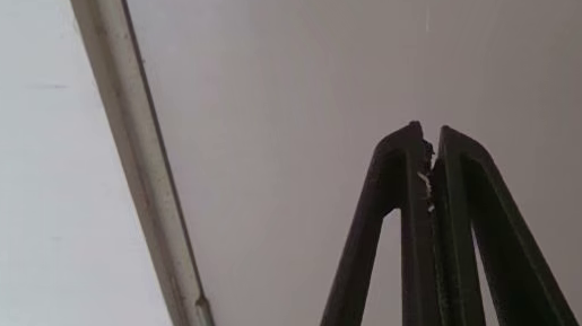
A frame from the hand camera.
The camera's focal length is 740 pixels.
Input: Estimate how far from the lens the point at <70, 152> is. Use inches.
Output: 29.0 inches.
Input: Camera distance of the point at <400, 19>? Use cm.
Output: Looks like 63.9 centimetres.
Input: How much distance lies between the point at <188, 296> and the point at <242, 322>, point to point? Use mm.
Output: Around 79 millimetres.
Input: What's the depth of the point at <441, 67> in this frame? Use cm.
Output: 66.4 centimetres or so.
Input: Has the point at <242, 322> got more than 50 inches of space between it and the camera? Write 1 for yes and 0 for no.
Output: 0
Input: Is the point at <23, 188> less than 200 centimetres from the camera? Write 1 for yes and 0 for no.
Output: 1
